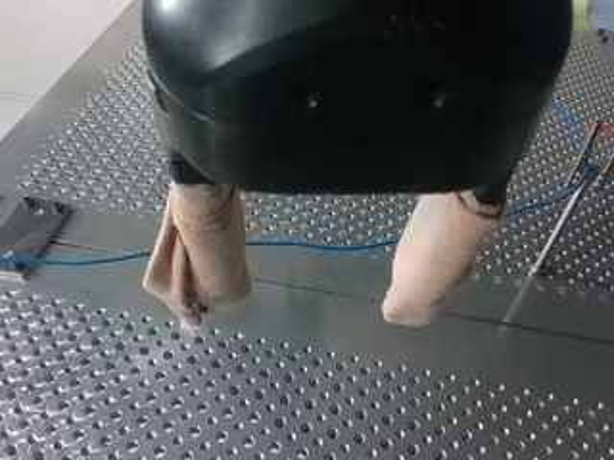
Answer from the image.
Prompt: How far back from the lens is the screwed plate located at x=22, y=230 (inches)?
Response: 22

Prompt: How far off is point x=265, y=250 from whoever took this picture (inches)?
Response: 22

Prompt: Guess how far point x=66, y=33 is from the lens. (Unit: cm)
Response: 171

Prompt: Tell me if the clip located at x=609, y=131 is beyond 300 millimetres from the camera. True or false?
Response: true

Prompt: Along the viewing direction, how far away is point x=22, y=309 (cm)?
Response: 49

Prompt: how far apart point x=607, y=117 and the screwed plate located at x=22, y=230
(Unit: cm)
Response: 75

